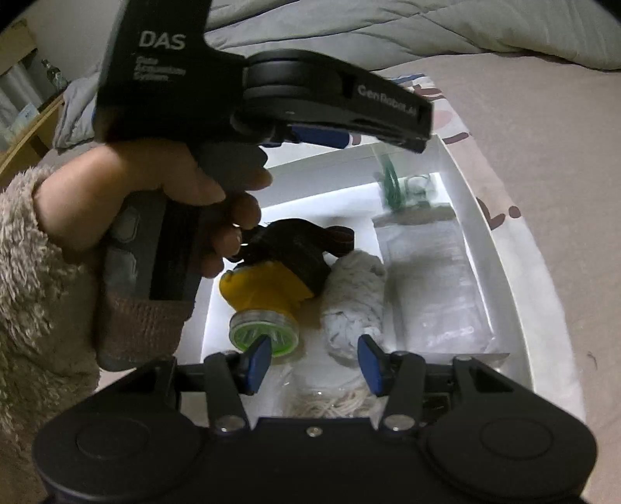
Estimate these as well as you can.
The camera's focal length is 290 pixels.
closest to cam between the spot at (536, 349) and the spot at (533, 141)?
(a) the spot at (533, 141)
(b) the spot at (536, 349)
b

Of the spot at (210, 110) and the spot at (436, 179), which has the smaller depth?
(a) the spot at (210, 110)
(b) the spot at (436, 179)
a

How far from the camera would you say the spot at (262, 276) is?
(a) 8.5 inches
(b) 14.6 inches
(c) 4.9 inches
a

